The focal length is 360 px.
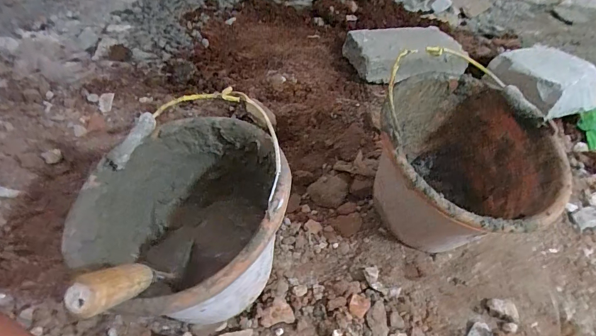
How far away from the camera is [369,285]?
0.566 metres

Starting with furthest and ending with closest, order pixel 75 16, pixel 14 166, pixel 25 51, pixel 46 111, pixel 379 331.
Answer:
pixel 75 16 → pixel 25 51 → pixel 46 111 → pixel 14 166 → pixel 379 331

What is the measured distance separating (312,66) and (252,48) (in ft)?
0.621

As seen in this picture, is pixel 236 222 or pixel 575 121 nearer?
pixel 236 222

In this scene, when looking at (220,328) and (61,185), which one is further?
(61,185)

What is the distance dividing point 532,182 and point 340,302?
35.0 cm

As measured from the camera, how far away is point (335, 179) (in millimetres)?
716

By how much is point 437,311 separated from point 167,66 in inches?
35.95

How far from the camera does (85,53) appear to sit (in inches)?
42.88

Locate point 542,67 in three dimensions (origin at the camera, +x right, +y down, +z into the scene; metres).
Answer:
(0.601, -0.249, 0.888)

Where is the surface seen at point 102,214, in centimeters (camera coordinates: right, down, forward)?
(-24.7, 5.9, 46.1)

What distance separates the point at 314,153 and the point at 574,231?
516 mm

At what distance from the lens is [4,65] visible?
980 mm

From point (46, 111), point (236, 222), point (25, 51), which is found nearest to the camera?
point (236, 222)

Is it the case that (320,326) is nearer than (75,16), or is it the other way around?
(320,326)

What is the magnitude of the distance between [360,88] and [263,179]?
0.521 meters

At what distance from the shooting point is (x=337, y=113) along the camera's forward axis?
35.28 inches

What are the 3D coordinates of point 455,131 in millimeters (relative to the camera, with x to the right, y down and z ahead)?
(289, -67, 661)

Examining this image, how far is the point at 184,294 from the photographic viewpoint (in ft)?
1.186

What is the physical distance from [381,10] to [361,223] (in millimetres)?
914

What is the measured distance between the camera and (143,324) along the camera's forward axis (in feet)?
1.724

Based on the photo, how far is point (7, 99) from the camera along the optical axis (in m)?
0.871

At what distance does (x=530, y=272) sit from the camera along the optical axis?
617 millimetres
